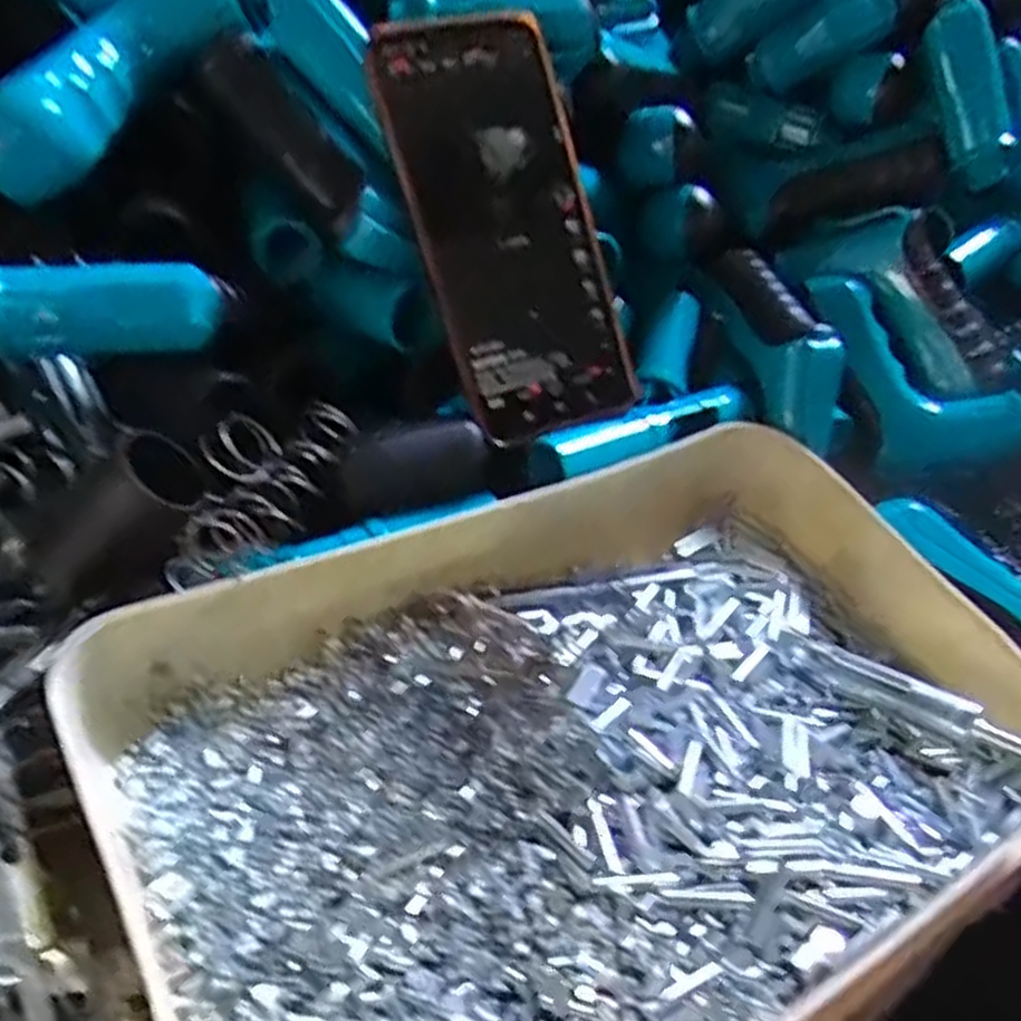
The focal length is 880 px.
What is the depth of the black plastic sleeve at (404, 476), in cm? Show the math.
Edges: (338, 480), (489, 456)
Physical size across the line of sight ≈ 6.3 cm
Size in the image = √((489 − 338)² + (480 − 456)²) = 153 px
Distance = focal length × physical size / size in the image = 880 × 6.3 / 153 = 36.2 cm
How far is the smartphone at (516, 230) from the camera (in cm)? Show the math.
Edges: (445, 16), (568, 427)
Physical size across the line of sight ≈ 17.9 cm
Size in the image = √((568 − 445)² + (427 − 16)²) = 429 px
Distance = focal length × physical size / size in the image = 880 × 17.9 / 429 = 36.7 cm
